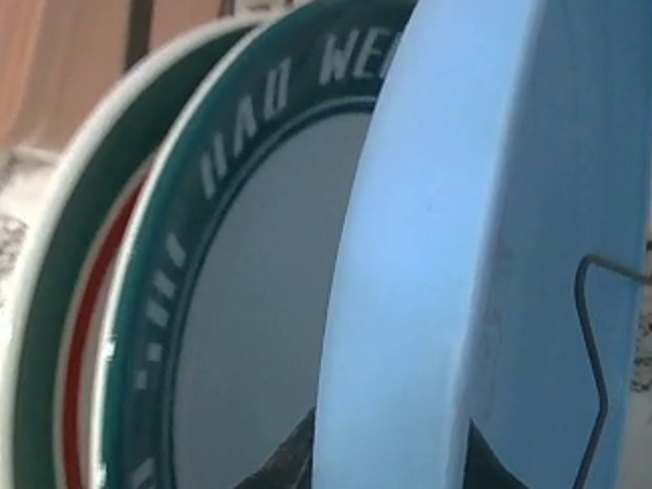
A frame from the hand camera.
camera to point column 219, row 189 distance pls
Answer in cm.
16.1 centimetres
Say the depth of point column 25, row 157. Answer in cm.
50.9 centimetres
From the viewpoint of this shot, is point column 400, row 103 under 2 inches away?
no
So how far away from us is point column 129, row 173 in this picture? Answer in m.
0.180 metres
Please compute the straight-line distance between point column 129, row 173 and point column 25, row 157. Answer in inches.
14.1 inches
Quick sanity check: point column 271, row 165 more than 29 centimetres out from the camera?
no
